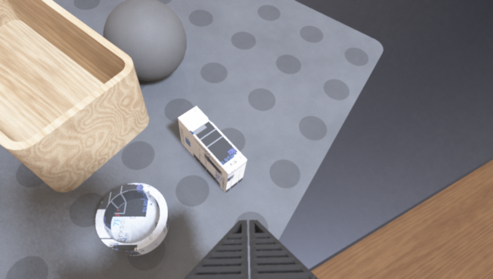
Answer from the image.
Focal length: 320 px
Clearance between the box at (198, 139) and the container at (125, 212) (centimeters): 4.0
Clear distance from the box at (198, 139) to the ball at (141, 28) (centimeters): 4.9
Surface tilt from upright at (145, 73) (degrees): 7
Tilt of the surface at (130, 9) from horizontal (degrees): 9
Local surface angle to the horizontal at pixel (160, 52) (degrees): 63
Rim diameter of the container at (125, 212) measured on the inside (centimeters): 3.6
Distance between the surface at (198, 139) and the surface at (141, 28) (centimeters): 9.5
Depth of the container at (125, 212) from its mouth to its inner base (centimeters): 1.7
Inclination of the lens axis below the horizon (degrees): 60
